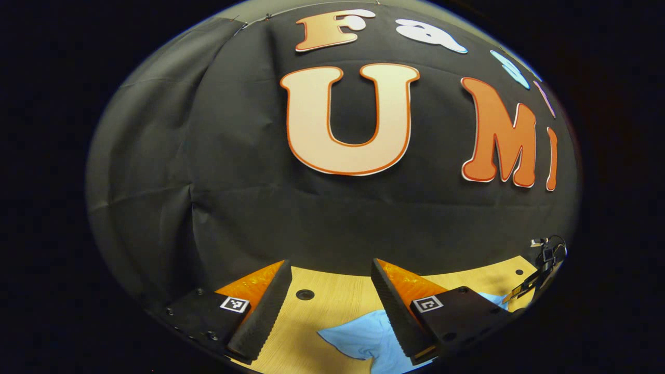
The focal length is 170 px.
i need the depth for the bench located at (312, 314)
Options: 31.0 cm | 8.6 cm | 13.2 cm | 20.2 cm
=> 31.0 cm
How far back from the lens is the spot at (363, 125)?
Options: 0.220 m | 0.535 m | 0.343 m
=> 0.343 m
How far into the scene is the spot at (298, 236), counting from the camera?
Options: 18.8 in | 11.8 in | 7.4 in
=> 18.8 in
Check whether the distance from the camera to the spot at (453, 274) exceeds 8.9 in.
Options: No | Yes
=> Yes
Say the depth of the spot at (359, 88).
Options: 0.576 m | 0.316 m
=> 0.316 m
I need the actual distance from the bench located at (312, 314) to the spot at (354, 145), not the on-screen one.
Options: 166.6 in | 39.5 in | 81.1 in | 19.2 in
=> 19.2 in
